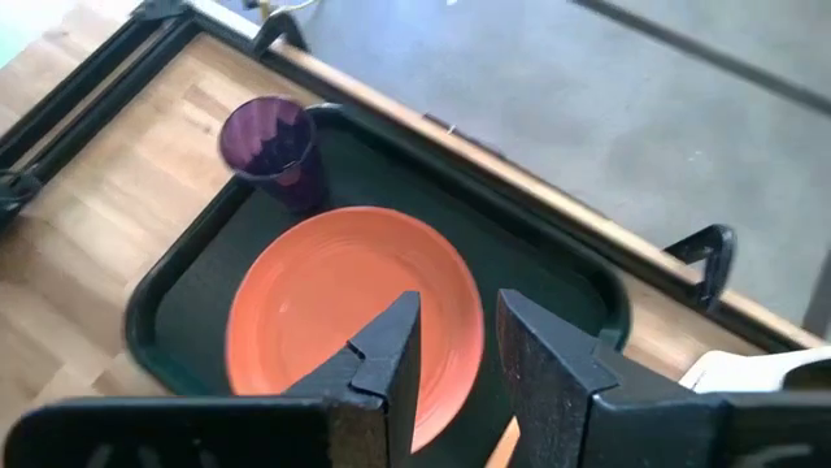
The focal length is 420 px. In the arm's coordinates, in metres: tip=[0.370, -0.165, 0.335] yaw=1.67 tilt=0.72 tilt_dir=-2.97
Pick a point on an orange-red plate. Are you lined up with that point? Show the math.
Orange-red plate: at (361, 254)
Spot straight below the gripper: (453, 369)
Gap right in the image ≈ -0.098 m
Gap up in the image ≈ 0.119 m
Image right, in the arm's axes = (cos(yaw), sin(yaw)) = (cos(1.67), sin(1.67)) = (-0.099, 0.995)
Image up, in the arm's axes = (-sin(yaw), cos(yaw)) = (-0.995, -0.099)
Move = gap right · image right + gap up · image up = -0.098 · (-0.099, 0.995) + 0.119 · (-0.995, -0.099) = (-0.109, -0.109) m
New position = tip + move = (0.370, -0.165) + (-0.109, -0.109) = (0.261, -0.274) m
Distance to move = √((-0.109)² + (-0.109)²) = 0.154 m
Lined up (within 0.02 m)? 0.154 ≥ 0.02, so no
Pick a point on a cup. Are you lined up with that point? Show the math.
Cup: at (269, 151)
Spot straight below the gripper: (453, 369)
Gap right in the image ≈ -0.190 m
Gap up in the image ≈ 0.216 m
Image right, in the arm's axes = (cos(yaw), sin(yaw)) = (cos(1.67), sin(1.67)) = (-0.099, 0.995)
Image up, in the arm's axes = (-sin(yaw), cos(yaw)) = (-0.995, -0.099)
Move = gap right · image right + gap up · image up = -0.190 · (-0.099, 0.995) + 0.216 · (-0.995, -0.099) = (-0.196, -0.210) m
New position = tip + move = (0.370, -0.165) + (-0.196, -0.210) = (0.174, -0.375) m
Distance to move = √((-0.196)² + (-0.210)²) = 0.287 m
Lined up (within 0.02 m)? 0.287 ≥ 0.02, so no
